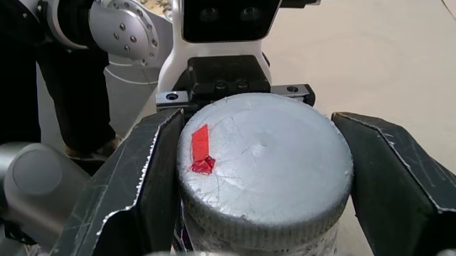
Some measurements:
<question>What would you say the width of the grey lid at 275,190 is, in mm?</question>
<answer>43 millimeters</answer>
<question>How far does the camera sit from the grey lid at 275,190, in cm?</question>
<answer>7.7 centimeters</answer>
